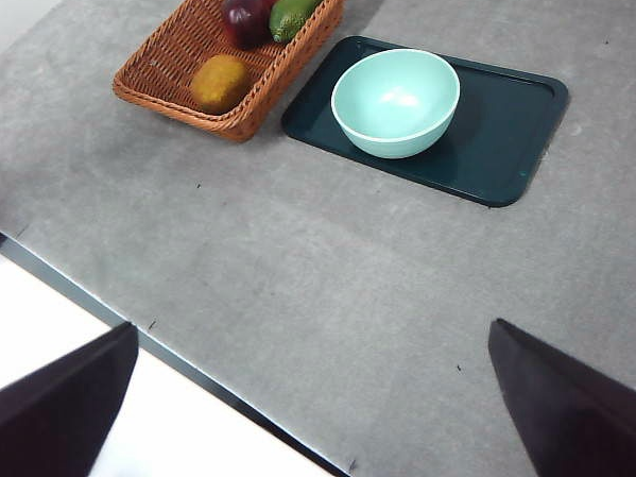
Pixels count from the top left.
- Which side of centre would the flat dark plate at pixel (506, 126) appear on in a copy of this photo wrongly mirrored left-to-right twice, right or left? Format: JSON
- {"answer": "right"}
- Would a gripper starting at the left edge of the image have less or more risk of hitting the flat dark plate at pixel (506, 126) than one at the right edge? Format: JSON
- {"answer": "less"}
